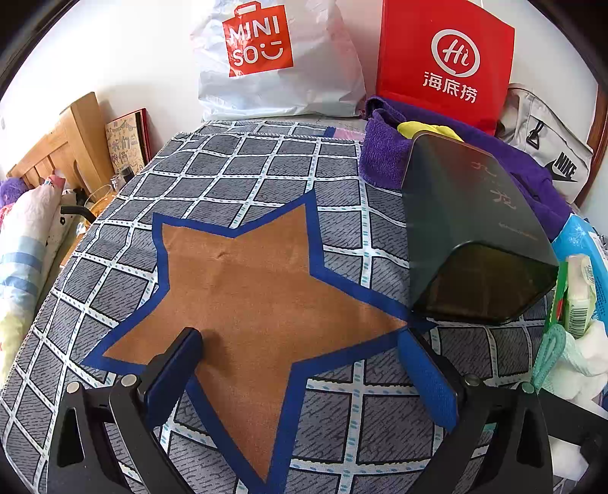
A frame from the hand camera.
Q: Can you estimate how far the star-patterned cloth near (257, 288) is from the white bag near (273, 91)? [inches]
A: 10.3 inches
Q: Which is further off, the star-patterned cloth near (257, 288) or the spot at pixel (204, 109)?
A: The spot at pixel (204, 109)
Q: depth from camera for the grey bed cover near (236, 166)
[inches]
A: 8.1 inches
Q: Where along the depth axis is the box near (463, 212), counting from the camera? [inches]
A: 3.1 inches
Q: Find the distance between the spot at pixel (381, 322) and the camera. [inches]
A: 4.5 inches
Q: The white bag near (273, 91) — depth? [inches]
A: 9.5 inches
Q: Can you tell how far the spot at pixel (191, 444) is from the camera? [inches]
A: 2.9 inches
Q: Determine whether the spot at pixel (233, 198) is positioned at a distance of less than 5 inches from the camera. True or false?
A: False
